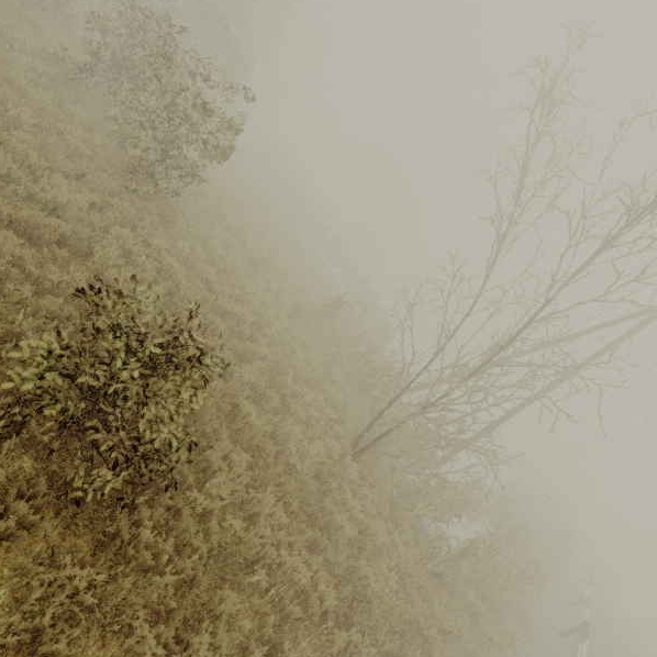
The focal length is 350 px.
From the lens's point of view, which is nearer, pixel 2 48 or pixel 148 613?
pixel 148 613

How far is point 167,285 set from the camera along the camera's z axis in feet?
26.6

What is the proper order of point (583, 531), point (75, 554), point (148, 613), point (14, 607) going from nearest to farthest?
point (14, 607)
point (75, 554)
point (148, 613)
point (583, 531)

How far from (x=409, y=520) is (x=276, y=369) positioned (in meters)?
5.64

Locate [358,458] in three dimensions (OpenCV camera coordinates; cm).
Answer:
(86, 373, 1012)

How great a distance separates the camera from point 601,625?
20.1m

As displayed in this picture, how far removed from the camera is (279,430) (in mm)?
8186

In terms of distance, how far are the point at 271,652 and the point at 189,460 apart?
310 cm

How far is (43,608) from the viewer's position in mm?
3423

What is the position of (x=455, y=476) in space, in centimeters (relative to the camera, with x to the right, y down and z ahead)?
(673, 785, 1883)

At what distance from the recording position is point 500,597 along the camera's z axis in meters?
11.3

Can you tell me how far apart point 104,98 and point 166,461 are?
13.3 metres

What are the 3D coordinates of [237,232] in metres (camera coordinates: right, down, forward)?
(-3.64, -3.85, 14.01)

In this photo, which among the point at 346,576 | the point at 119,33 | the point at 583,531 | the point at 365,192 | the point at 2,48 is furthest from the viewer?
the point at 365,192

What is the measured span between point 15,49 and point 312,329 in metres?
12.1

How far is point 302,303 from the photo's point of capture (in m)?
14.7

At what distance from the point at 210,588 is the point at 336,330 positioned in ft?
38.4

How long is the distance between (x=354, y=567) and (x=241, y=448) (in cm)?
337

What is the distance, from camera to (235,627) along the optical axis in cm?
477

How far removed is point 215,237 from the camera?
12091 millimetres

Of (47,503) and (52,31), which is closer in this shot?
(47,503)
